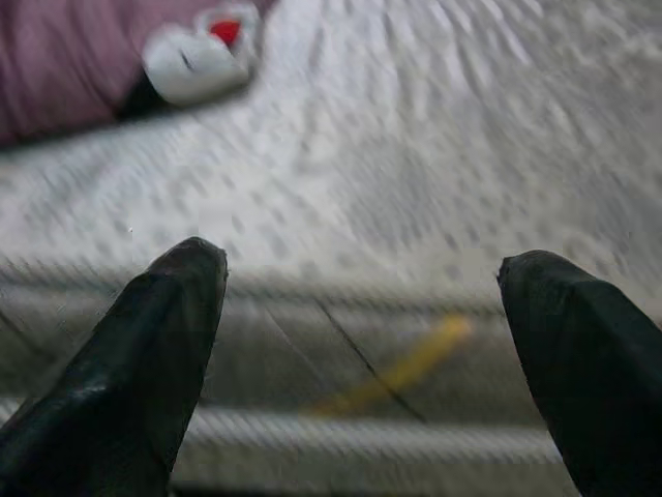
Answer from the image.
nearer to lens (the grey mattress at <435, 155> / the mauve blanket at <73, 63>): mauve blanket
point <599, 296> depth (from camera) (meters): 0.070
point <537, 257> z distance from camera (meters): 0.093
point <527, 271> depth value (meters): 0.091
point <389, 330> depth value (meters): 0.190
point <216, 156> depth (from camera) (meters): 0.252
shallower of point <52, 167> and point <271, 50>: point <52, 167>
